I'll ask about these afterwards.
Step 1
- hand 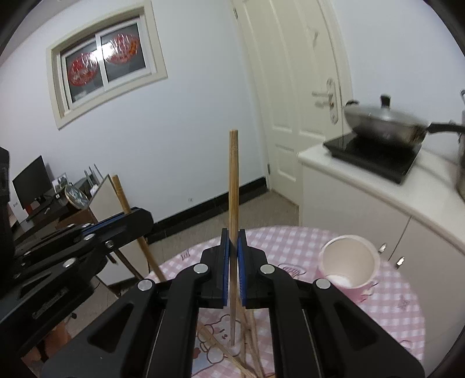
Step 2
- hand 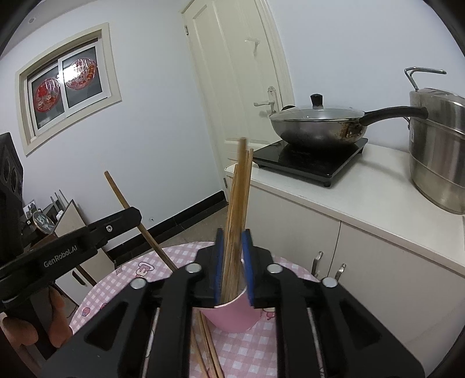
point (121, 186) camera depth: 132 cm
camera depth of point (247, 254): 9 cm
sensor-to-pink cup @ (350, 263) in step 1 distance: 20 cm
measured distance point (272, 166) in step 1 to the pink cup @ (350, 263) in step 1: 150 cm
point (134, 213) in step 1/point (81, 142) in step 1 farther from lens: Point (81, 142) in step 1
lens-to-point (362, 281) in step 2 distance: 28 cm
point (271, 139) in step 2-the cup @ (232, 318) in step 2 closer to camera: The cup @ (232, 318) in step 2
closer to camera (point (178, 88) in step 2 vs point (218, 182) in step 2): Point (178, 88) in step 2
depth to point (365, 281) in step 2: 27 cm
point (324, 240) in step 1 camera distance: 32 cm
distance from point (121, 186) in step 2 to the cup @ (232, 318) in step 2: 149 cm
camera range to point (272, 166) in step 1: 165 cm
